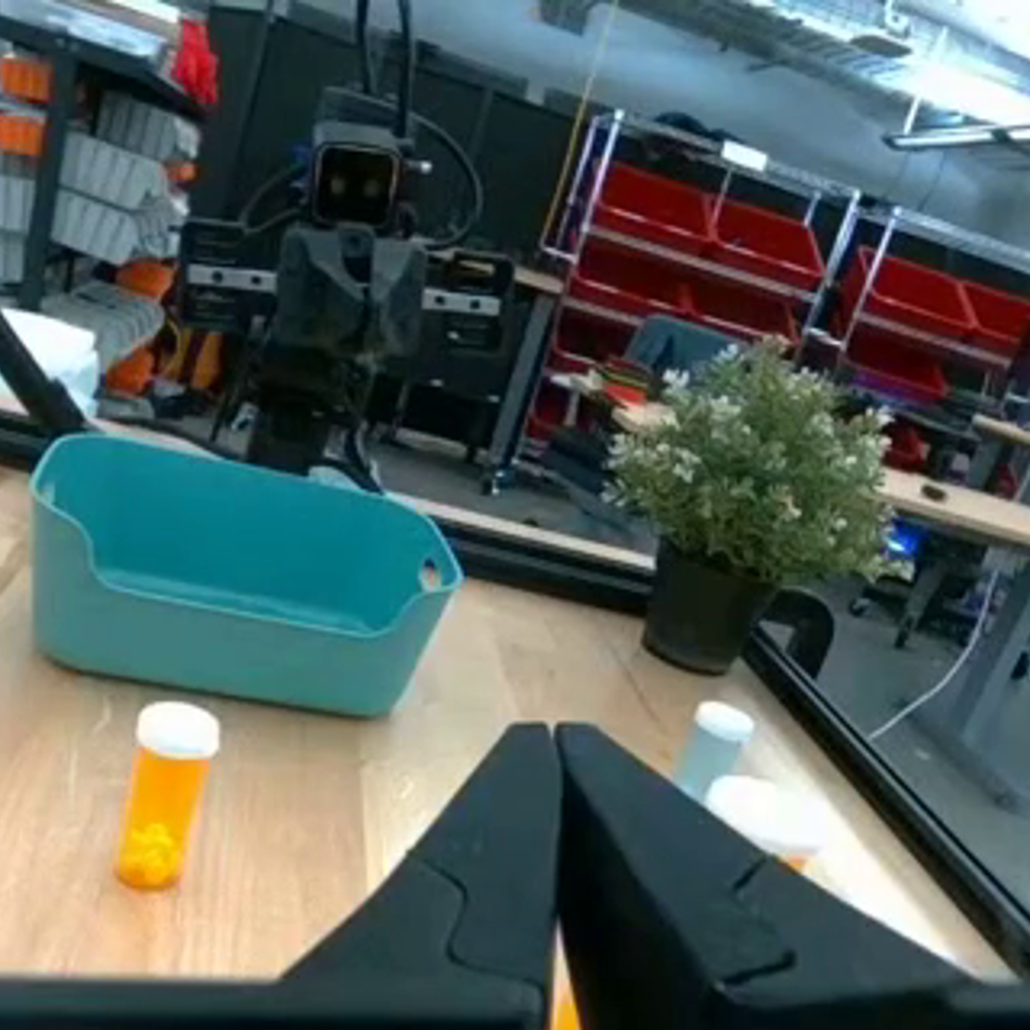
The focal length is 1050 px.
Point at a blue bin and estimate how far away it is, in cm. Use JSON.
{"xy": [236, 580], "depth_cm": 59.3}
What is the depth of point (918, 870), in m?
0.533
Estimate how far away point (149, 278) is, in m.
3.101
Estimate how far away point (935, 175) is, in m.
4.915
